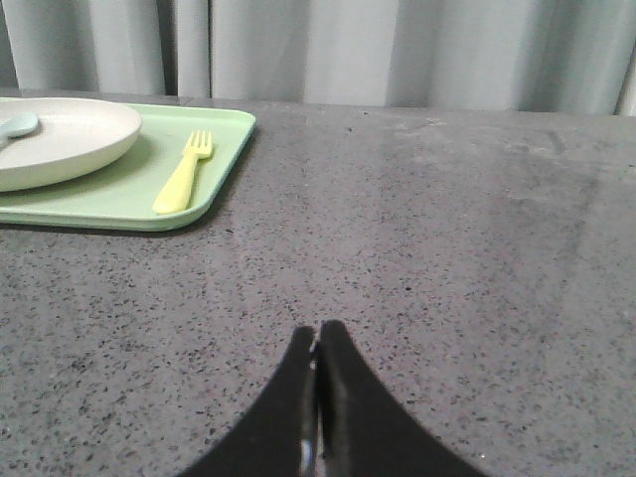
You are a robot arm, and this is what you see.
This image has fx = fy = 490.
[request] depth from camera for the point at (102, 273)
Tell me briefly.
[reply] Depth: 276 mm.
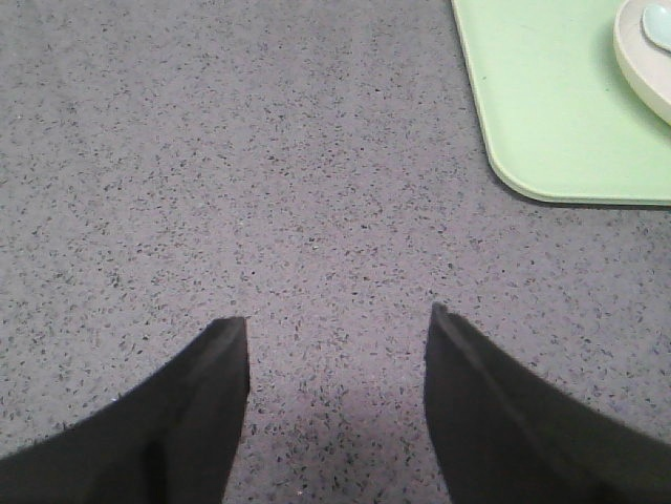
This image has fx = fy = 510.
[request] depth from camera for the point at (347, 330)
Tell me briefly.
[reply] Depth: 258 mm.
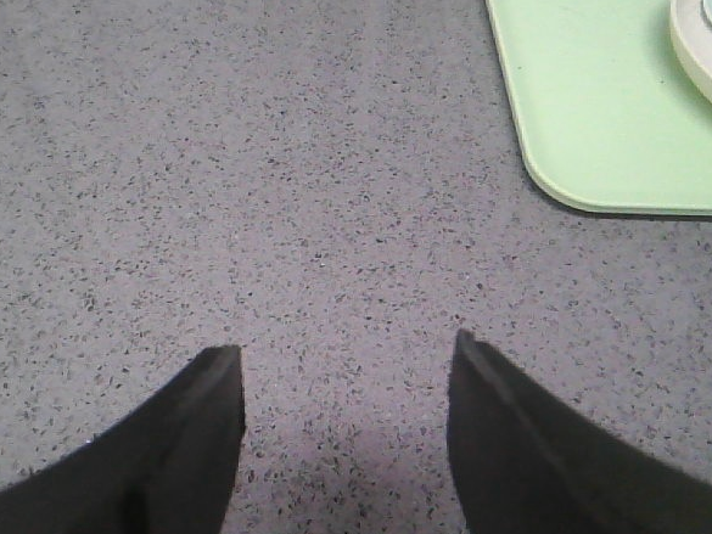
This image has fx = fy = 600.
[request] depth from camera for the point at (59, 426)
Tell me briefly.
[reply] Depth: 235 mm.
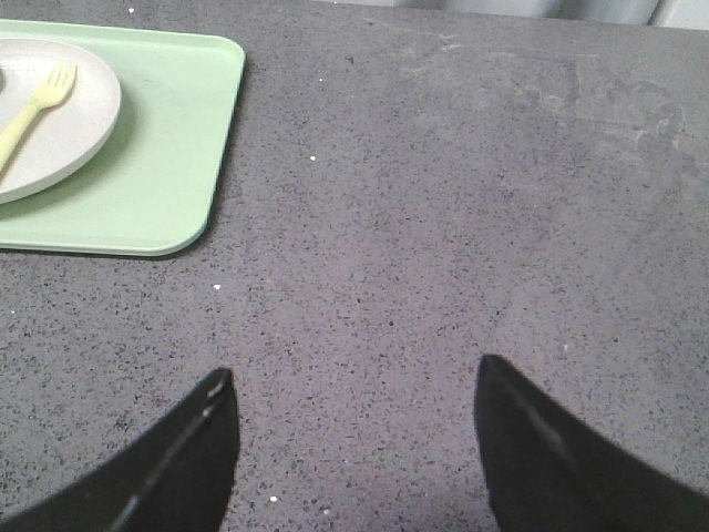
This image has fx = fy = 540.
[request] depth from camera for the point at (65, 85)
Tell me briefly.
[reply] Depth: 471 mm.
